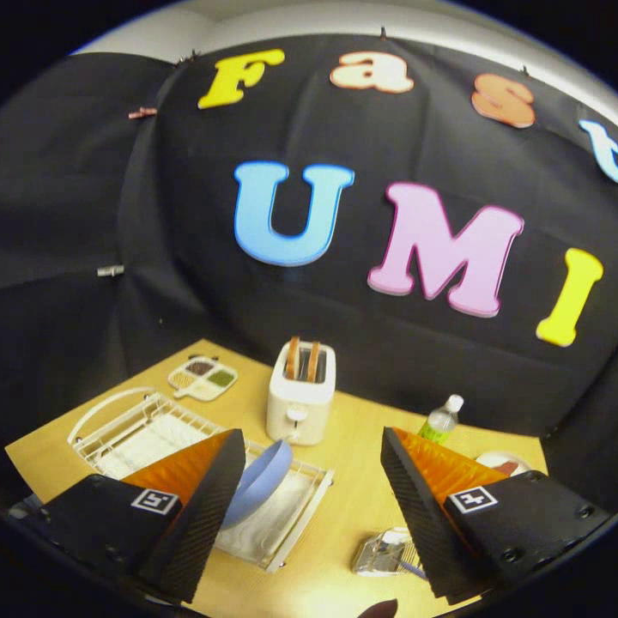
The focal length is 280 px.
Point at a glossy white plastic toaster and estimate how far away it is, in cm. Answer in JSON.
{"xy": [299, 403], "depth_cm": 47.7}
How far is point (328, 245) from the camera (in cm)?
69.5
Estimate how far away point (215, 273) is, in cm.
81.2
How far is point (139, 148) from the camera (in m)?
0.672
